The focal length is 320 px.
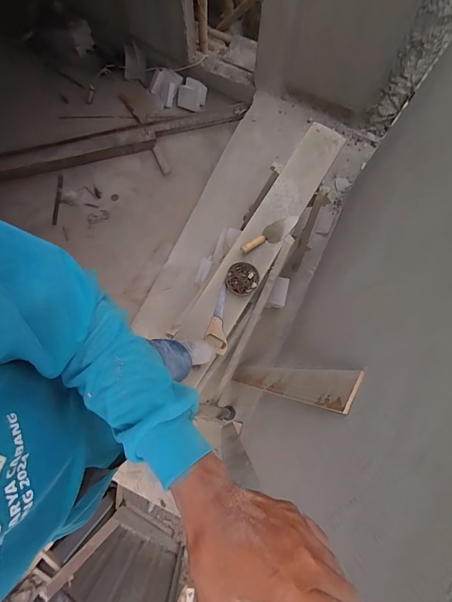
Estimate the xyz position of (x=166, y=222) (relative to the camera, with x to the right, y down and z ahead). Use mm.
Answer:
(-470, -626, 2558)

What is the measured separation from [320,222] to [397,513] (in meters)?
2.17

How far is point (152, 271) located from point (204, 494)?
95.86 inches

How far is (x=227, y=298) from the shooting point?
52.68 inches

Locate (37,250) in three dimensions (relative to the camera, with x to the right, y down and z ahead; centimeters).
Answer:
(-14.7, -4.0, 25.1)

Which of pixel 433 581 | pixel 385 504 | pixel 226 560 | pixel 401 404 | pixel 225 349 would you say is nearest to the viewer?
pixel 226 560

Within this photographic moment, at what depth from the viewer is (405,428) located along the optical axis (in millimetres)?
538

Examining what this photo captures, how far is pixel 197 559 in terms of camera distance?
240 mm

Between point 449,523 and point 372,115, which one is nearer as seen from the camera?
point 449,523

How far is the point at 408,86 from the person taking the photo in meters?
2.08

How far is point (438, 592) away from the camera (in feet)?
1.12

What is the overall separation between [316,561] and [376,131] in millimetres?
2825

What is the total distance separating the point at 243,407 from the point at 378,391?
4.961 ft

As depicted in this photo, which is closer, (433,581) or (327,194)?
(433,581)

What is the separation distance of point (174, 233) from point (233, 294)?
1344 millimetres

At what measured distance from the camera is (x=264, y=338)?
2.21 metres

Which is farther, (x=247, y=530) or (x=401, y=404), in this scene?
(x=401, y=404)

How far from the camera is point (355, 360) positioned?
83.2cm

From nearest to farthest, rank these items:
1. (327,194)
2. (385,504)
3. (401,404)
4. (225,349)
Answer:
1. (385,504)
2. (401,404)
3. (225,349)
4. (327,194)

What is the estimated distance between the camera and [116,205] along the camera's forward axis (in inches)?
103.62

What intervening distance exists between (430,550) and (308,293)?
1.92 m

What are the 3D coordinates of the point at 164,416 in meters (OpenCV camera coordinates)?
(-0.051, 0.096, 0.266)

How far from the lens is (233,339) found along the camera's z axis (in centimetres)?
142.7
